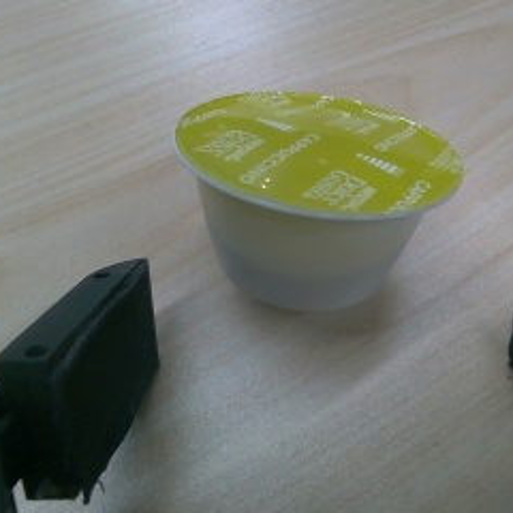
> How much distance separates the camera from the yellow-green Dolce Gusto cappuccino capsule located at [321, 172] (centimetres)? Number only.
8.0
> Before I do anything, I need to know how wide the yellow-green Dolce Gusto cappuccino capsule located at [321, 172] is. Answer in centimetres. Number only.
4.2
